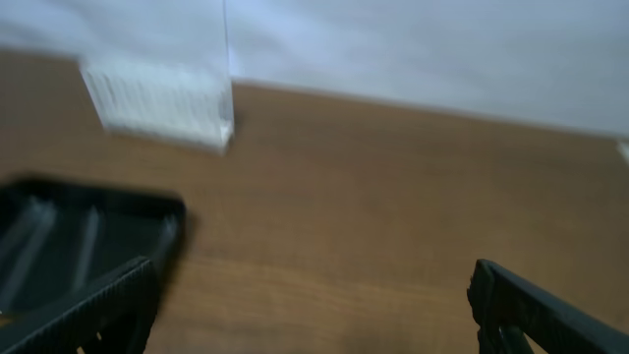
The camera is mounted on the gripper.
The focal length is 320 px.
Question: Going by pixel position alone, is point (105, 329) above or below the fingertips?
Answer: Below

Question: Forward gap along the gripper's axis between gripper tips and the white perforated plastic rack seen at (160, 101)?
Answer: 349mm

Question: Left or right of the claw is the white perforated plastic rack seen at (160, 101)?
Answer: Left

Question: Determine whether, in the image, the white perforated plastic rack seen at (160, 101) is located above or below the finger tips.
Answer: Above

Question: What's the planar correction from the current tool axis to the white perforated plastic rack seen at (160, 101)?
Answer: Left by 210mm, down by 37mm

